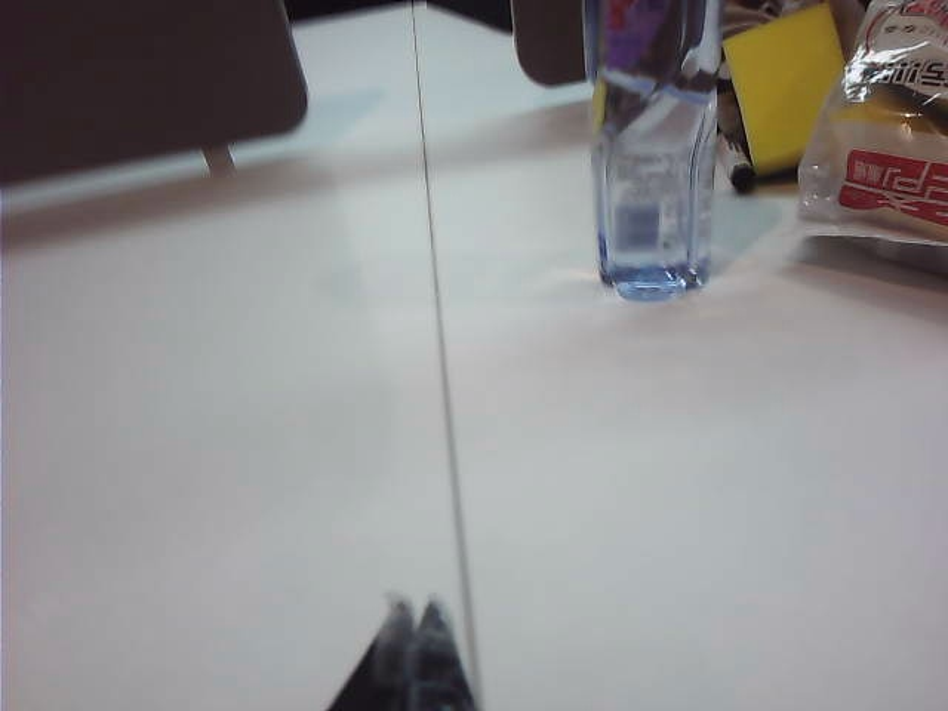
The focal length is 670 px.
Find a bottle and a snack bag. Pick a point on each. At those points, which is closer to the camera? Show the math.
Bottle: at (656, 55), depth ≈ 29.4 cm
Snack bag: at (874, 166), depth ≈ 32.9 cm
Comparison: 29.4 < 32.9
Closer: bottle
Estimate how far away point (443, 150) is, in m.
0.62
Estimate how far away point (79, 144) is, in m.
0.62
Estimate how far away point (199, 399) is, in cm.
36.4
